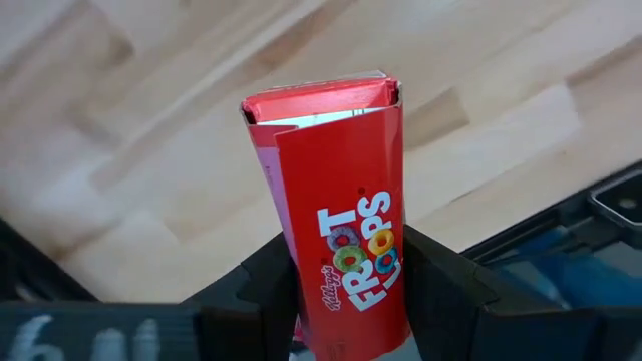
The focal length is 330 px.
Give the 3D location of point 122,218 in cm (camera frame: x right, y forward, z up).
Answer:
(-16.7, 26.8, -2.9)

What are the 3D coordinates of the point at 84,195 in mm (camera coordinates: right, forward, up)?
(-192, 259, -9)

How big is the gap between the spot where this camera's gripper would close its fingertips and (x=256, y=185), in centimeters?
16.4

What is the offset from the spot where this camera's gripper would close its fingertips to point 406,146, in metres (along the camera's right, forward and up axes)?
(0.054, 0.140, 0.047)

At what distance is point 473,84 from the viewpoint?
0.232m

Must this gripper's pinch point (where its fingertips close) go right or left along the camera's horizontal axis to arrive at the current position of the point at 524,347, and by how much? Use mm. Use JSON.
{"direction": "right", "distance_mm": 19}

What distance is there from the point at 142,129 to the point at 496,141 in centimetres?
26.8

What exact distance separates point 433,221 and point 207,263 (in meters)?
0.201

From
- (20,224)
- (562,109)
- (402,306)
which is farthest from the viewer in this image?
(20,224)

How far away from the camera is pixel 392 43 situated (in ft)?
0.723

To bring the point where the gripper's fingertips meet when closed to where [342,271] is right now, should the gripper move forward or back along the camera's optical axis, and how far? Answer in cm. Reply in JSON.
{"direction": "back", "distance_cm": 3.1}

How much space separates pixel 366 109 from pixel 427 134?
18.8 centimetres

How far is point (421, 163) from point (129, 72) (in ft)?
0.732

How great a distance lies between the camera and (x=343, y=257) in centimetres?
7.8

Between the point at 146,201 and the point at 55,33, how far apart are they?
0.422 ft

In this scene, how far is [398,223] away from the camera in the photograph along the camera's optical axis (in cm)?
8.1

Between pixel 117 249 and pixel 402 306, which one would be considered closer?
pixel 402 306

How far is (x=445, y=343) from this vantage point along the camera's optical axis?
0.229 ft

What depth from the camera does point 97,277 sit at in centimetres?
29.1

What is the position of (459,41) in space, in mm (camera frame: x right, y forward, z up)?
(94, 221, 97)

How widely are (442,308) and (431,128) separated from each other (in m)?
0.195

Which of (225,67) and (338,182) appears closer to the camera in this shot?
(338,182)

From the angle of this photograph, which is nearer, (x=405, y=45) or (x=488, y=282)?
(x=488, y=282)

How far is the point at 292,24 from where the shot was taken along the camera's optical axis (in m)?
0.215

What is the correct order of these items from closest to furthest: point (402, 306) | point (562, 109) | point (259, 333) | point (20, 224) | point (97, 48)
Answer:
1. point (259, 333)
2. point (402, 306)
3. point (97, 48)
4. point (562, 109)
5. point (20, 224)

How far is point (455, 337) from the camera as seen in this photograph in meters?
0.066

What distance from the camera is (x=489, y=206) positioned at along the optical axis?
27.2 cm
